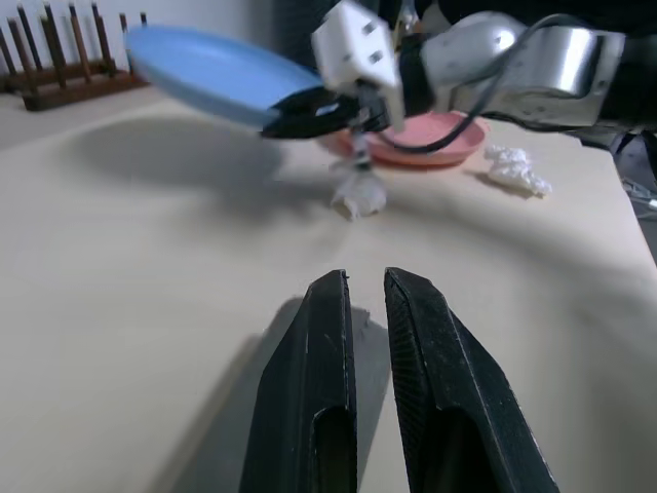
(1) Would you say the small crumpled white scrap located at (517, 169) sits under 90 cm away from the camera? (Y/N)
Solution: Y.
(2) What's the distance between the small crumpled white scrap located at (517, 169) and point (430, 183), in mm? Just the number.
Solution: 94
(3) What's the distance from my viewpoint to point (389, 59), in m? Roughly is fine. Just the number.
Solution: 0.26
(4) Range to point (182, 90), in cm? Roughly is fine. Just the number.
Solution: 29
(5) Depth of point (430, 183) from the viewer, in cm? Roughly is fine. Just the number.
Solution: 42
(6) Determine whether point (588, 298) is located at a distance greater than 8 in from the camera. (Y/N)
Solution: Y.
